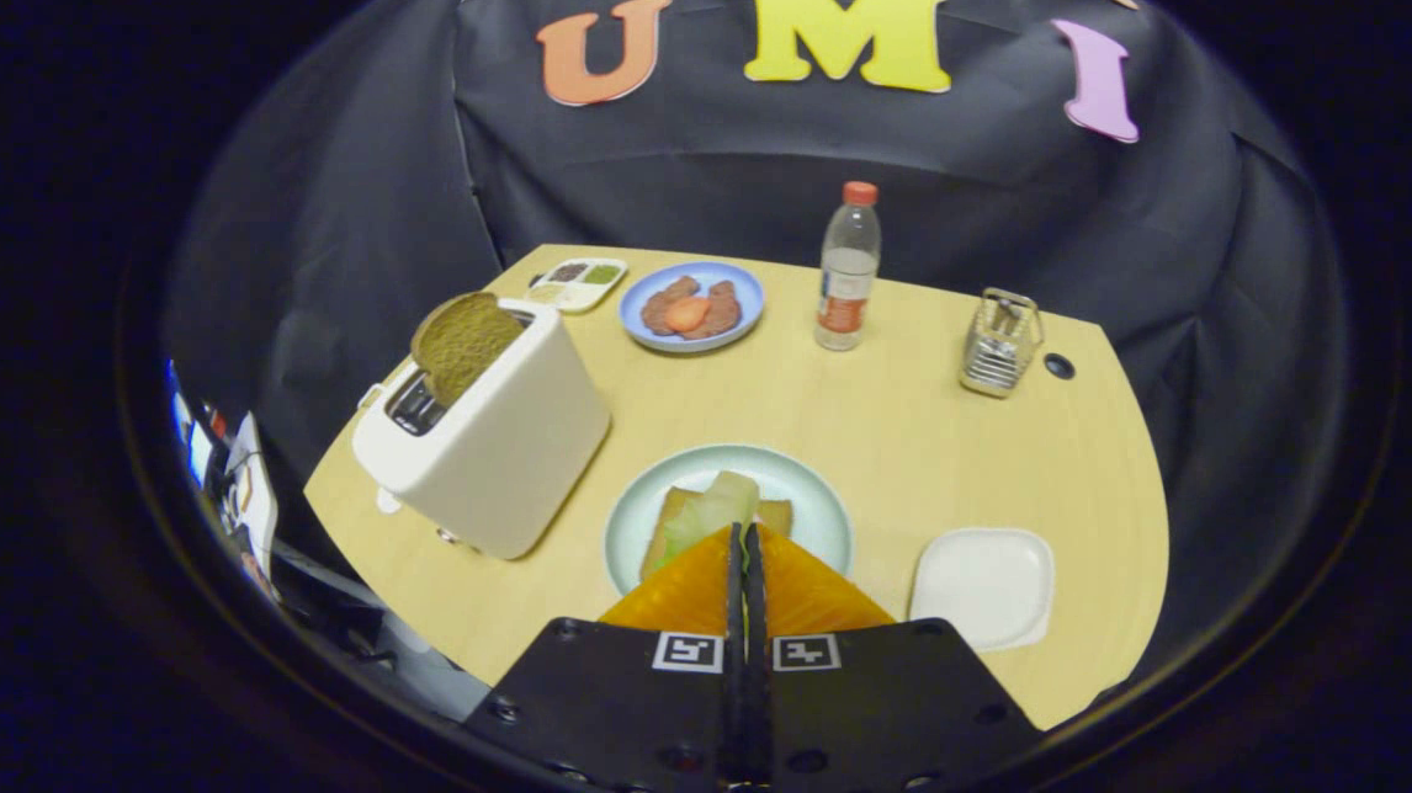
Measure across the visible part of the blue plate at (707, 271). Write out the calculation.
True span ≈ 20.9 cm
Opposite edges: (621, 319), (762, 295)
Span in pixels = √((762 − 621)² + (319 − 295)²) = 143 px
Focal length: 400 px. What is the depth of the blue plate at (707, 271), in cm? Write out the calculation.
Depth = focal length × true span ÷ span in pixels = 400 × 20.9 ÷ 143 = 58.5 cm
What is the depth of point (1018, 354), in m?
0.387
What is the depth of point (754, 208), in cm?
73.2
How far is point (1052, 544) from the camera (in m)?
0.263
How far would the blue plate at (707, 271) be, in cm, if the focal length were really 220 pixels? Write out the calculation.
Depth = focal length × true span ÷ span in pixels = 220 × 20.9 ÷ 143 = 32.2 cm
